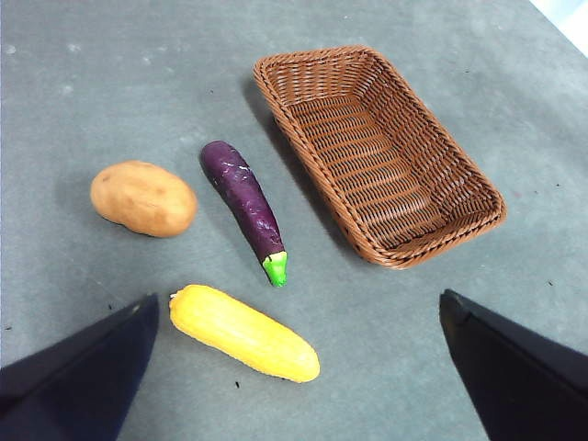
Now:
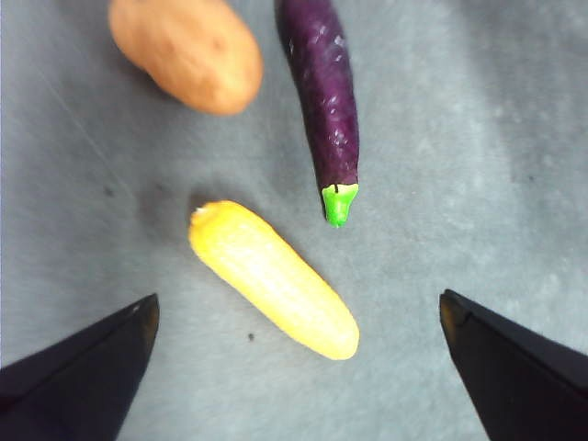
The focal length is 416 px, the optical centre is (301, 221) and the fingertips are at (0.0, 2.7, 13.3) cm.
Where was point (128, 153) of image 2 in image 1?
[119, 278]
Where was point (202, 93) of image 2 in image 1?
[157, 222]
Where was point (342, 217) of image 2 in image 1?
[281, 277]
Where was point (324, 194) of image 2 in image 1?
[264, 266]
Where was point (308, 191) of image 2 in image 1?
[254, 269]
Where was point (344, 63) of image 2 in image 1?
[251, 179]
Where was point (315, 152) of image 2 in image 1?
[250, 241]
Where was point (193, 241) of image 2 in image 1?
[172, 318]
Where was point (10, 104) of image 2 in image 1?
[36, 268]
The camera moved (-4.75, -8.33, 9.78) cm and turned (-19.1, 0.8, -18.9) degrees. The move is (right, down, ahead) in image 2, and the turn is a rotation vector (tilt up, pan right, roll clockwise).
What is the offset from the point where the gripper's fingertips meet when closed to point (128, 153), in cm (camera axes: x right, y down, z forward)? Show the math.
Match in image 1: (119, 278)
Lens distortion: small
Without the rotation = (119, 278) rotated by (19.1, -0.8, 18.9) degrees = (120, 74)
Disparity in y = 74 - 153 = -79 px
Pixels from centre = 74 - 221 = -147 px
Depth = (focal length × move down - pixels from centre × move ahead) / disparity = (416 × (-8.33) - (-147) × 9.78) / (-79) = (-3465.28 - (-1437.66)) / (-79) = -2027.62 / (-79) = 25.7 cm
Right of the camera = (x - centre x) × depth / focal length = (128 - 301) × 25.7 / 416 = -10.7 cm
Down from the camera = (y - centre y) × depth / focal length = (153 - 221) × 25.7 / 416 = -4.2 cm
From the fingertips = (right, down, depth) - fingertips = (-10.7, -4.2, 25.7) - (0.0, 2.7, 13.3) = (-10.7, -6.9, 12.4) cm
Would closing now pinch that exact spot? no
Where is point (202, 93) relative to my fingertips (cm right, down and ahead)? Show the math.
Match in image 1: (157, 222)
Lens distortion: small
Without the rotation = (157, 222) rotated by (19.1, -0.8, 18.9) degrees = (171, 27)
Disparity in y = 27 - 93 = -66 px
Pixels from centre = 27 - 221 = -194 px
Depth = (focal length × move down - pixels from centre × move ahead) / disparity = (416 × (-8.33) - (-194) × 9.78) / (-66) = (-3465.28 - (-1897.32)) / (-66) = -1567.96 / (-66) = 23.8 cm
Right of the camera = (x - centre x) × depth / focal length = (202 - 301) × 23.8 / 416 = -5.7 cm
Down from the camera = (y - centre y) × depth / focal length = (93 - 221) × 23.8 / 416 = -7.3 cm
From the fingertips = (right, down, depth) - fingertips = (-5.7, -7.3, 23.8) - (0.0, 2.7, 13.3) = (-5.7, -10.0, 10.5) cm
Would closing now pinch that exact spot? no
